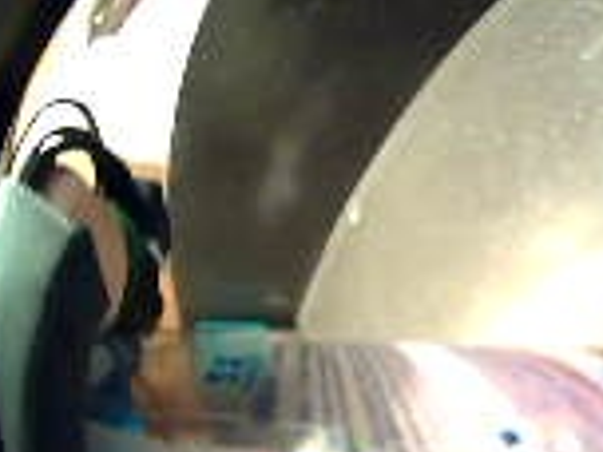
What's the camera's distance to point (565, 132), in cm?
Its depth is about 12.5 cm.
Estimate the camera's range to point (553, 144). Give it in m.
Somewhere near 0.132 m.
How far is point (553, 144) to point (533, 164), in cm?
Estimated: 1.6 cm.
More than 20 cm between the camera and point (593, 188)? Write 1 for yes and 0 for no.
0
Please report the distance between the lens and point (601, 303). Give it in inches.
The camera is 3.5 in from point (601, 303).
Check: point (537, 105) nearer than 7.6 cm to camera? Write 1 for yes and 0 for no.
0
